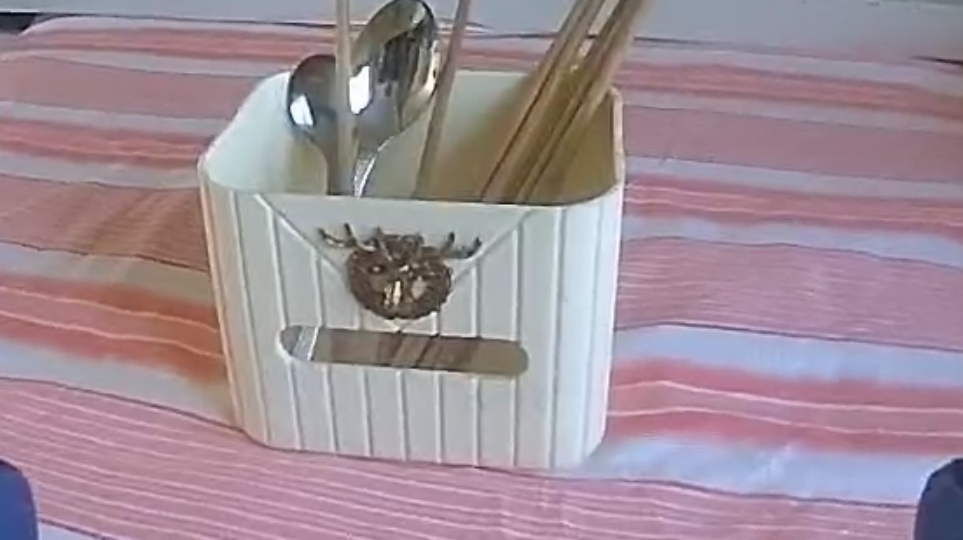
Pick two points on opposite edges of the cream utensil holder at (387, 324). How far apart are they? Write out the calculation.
Physical size ~ 15.5 cm
Edges: (212, 260), (615, 284)
Apparent size = sqrt((615 - 212)**2 + (284 - 260)**2) = 404 px
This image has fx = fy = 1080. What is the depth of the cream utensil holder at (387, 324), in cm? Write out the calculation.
Depth = focal length * physical size / apparent size = 1080 * 15.5 / 404 = 41.4 cm
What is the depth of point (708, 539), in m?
0.39
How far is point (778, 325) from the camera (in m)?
0.51
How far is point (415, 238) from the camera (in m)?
0.39
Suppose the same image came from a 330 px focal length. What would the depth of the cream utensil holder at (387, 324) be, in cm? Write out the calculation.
Depth = focal length * physical size / apparent size = 330 * 15.5 / 404 = 12.7 cm
